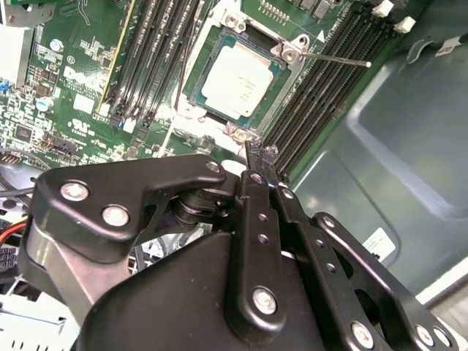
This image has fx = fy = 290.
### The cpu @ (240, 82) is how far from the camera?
0.208 m.

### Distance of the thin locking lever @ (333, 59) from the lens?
It's roughly 0.168 m from the lens.

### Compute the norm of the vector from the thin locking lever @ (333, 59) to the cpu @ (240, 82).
Around 0.066 m.

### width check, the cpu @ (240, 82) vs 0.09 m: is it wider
No

